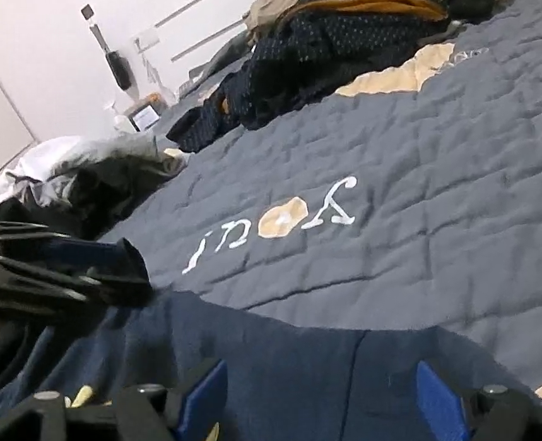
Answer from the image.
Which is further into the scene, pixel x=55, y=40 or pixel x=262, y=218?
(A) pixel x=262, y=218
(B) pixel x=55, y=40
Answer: (B)
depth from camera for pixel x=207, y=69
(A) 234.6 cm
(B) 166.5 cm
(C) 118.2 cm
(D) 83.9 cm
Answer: (B)
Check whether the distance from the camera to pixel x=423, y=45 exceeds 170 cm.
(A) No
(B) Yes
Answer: (A)
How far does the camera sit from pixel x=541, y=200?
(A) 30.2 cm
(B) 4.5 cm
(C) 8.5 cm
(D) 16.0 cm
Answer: (A)
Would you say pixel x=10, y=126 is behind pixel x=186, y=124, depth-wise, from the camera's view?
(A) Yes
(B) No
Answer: (A)
